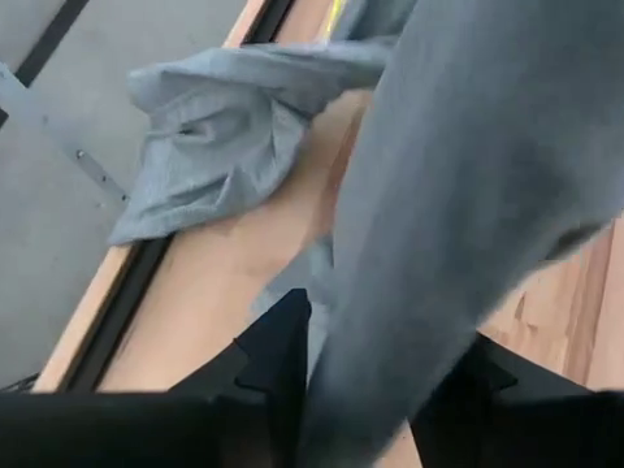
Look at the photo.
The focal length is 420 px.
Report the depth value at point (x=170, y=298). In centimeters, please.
32.4 cm
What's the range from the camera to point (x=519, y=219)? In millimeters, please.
61 mm
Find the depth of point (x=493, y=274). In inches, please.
2.5 in
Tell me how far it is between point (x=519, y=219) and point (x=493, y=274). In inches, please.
0.4 in
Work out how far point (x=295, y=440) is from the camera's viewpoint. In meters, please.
0.078 m
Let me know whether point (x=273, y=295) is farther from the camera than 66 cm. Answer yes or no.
No
